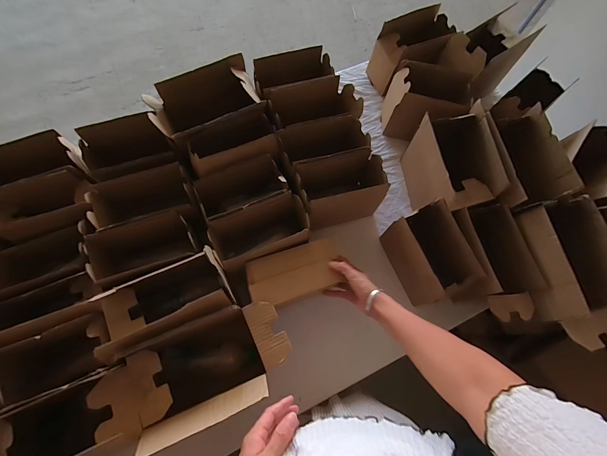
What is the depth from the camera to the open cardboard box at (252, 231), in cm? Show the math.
Edge pixels: (213, 248), (306, 212)
True size across the view ≈ 23.3 cm
Size in pixels = √((306 - 213)² + (248 - 212)²) = 100 px
Focal length ≈ 300 px
Depth = focal length × true size / size in pixels = 300 × 23.3 / 100 = 69.9 cm
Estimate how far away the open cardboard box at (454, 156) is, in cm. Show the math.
Edge pixels: (402, 172), (497, 146)
True size across the view ≈ 24.7 cm
Size in pixels = √((497 - 402)² + (172 - 146)²) = 98 px
Depth = focal length × true size / size in pixels = 300 × 24.7 / 98 = 75.6 cm
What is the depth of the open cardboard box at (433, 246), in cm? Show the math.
Edge pixels: (425, 206), (473, 298)
True size across the view ≈ 24.4 cm
Size in pixels = √((473 - 425)² + (298 - 206)²) = 104 px
Depth = focal length × true size / size in pixels = 300 × 24.4 / 104 = 70.4 cm
